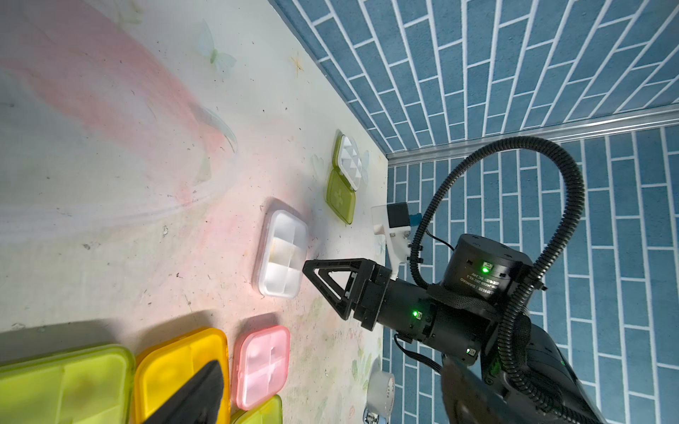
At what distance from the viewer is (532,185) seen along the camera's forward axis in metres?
0.615

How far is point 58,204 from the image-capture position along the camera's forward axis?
144mm

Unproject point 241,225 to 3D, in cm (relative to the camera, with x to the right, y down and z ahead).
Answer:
(-9.9, -0.2, 26.2)

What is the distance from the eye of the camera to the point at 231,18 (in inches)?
9.91

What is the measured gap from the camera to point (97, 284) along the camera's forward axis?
159 millimetres

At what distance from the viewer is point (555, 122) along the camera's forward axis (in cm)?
57.6

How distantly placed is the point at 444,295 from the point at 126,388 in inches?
9.98

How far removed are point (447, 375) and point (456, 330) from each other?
0.532 feet

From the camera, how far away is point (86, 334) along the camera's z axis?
0.154 m

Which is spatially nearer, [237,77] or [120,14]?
[120,14]

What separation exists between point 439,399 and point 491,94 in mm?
727

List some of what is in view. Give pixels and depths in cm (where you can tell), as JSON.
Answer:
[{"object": "lime green pillbox", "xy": [341, 191], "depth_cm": 45.0}, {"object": "pink translucent pillbox", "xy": [262, 366], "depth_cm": 26.9}, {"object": "clear-lidded white plastic pillbox", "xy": [281, 249]}]

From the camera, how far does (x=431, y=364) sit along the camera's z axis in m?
0.248

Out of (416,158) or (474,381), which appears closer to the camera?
(474,381)

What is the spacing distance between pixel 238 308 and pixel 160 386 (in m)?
0.092

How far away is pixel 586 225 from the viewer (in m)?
0.557

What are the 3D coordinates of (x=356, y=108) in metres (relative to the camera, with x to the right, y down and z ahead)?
(0.059, -0.263, 0.564)

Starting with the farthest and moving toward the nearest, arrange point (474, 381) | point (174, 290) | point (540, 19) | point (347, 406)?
point (347, 406)
point (540, 19)
point (174, 290)
point (474, 381)
